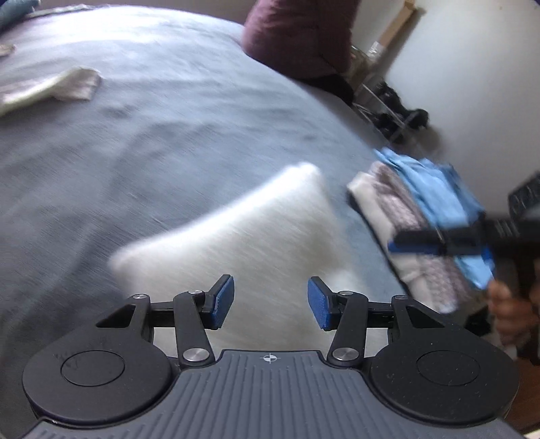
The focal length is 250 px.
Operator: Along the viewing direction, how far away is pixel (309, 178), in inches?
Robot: About 11 in.
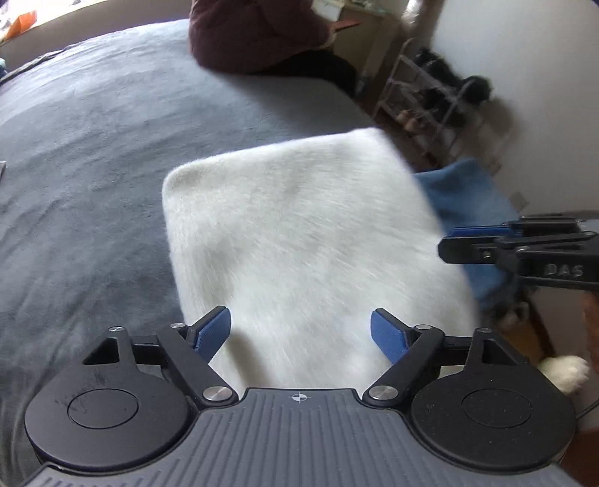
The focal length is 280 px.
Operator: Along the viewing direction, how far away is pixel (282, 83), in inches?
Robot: About 25 in.
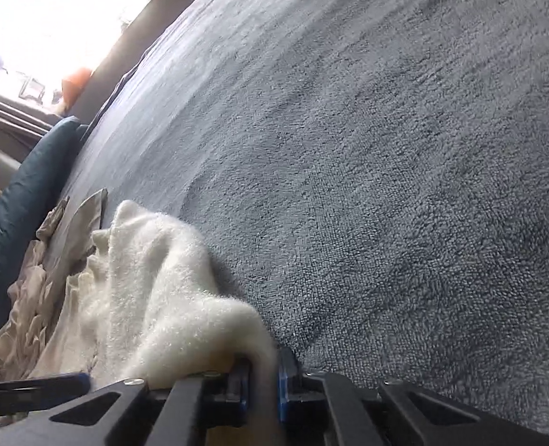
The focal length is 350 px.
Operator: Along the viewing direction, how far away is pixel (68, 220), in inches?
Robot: About 28 in.
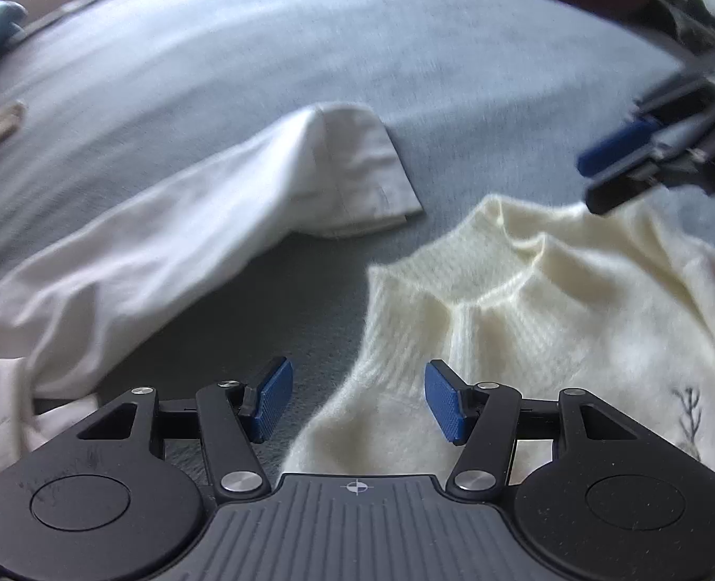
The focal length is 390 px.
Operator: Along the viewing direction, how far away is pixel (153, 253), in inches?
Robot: About 8 in.
